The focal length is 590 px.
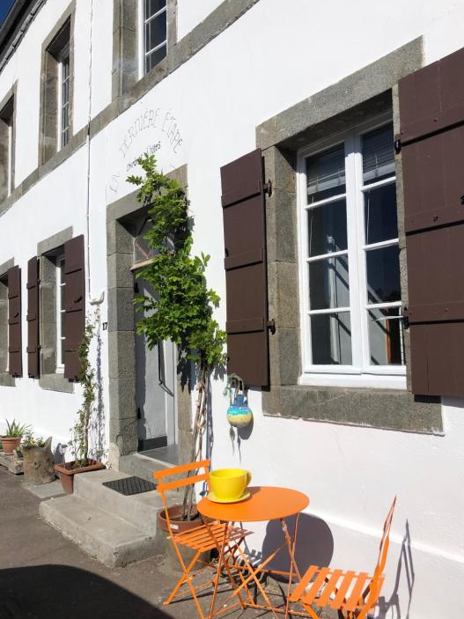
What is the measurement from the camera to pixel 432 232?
2.85 metres

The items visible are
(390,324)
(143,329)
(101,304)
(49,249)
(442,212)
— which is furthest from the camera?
(49,249)

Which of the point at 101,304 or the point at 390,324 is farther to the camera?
the point at 101,304

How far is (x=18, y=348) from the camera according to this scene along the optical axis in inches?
338

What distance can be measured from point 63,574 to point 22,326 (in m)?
5.06

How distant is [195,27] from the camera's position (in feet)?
15.8

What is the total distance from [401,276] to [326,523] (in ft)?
4.81

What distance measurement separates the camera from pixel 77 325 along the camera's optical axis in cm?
657

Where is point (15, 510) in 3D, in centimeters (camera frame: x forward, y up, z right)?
(570, -191, -206)

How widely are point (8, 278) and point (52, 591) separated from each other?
6.44 meters

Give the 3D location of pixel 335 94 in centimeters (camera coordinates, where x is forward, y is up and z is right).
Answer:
(345, 125, 60)

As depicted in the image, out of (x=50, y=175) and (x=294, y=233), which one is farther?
(x=50, y=175)

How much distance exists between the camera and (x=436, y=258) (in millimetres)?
2825

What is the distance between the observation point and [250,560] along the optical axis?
12.9ft

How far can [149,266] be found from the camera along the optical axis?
4613 mm

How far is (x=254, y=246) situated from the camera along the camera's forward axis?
155 inches

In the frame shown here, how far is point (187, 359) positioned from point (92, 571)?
158 centimetres

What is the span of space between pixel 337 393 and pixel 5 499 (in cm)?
430

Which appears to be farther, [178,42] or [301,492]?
[178,42]

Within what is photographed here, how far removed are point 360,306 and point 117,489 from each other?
109 inches

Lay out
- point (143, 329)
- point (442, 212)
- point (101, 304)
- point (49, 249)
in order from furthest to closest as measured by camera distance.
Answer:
point (49, 249), point (101, 304), point (143, 329), point (442, 212)

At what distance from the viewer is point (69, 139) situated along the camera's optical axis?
23.4 feet

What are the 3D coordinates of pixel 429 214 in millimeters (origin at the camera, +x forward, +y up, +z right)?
(2860, 459, 952)
